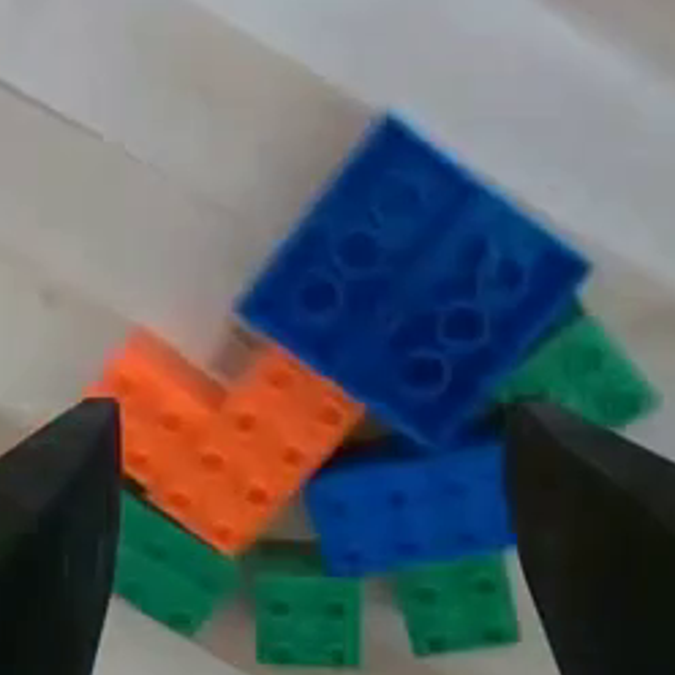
Prompt: Right or left? Which way must the orange block @ x=167, y=393 be moved for it to appear horizontally centred in the photo?
Response: Right

Prompt: Direction check: does moving the orange block @ x=167, y=393 to the blue brick @ x=409, y=510 mean going left or right in the image?
Response: Right

Prompt: Hey, quick question: would the green block @ x=458, y=600 be too wide for the gripper if the fingers open to 0.02 m? Answer yes or no.
Response: Yes

